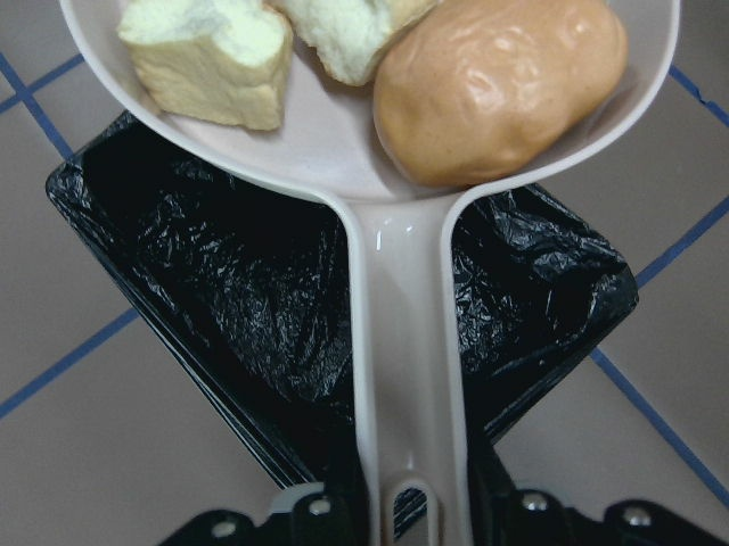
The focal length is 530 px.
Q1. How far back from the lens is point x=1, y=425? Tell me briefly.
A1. The range from the camera to point x=1, y=425 is 15.9 in.

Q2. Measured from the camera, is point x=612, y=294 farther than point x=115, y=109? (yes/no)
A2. No

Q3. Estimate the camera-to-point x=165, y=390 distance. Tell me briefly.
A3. Point x=165, y=390 appears at a camera distance of 16.2 in.

